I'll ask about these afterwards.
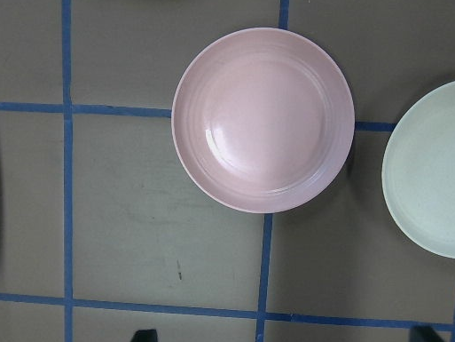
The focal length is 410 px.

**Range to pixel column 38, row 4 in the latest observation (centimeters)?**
48.3

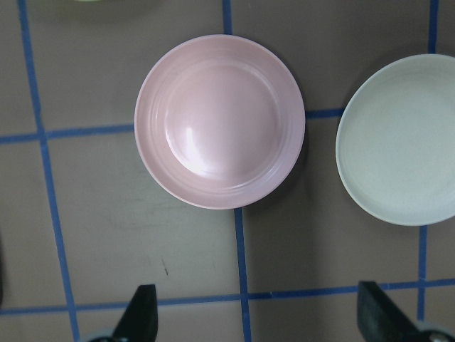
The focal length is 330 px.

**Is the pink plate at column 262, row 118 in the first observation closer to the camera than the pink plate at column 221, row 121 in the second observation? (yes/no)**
no

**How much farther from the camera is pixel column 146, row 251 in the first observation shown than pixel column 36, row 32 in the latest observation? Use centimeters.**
12.0

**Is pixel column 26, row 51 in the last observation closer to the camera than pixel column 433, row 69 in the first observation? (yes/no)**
yes

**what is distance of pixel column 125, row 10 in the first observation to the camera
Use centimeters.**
47.7

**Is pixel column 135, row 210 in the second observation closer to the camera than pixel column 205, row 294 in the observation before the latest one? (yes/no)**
yes

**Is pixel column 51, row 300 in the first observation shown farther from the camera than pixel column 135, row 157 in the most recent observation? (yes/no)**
yes

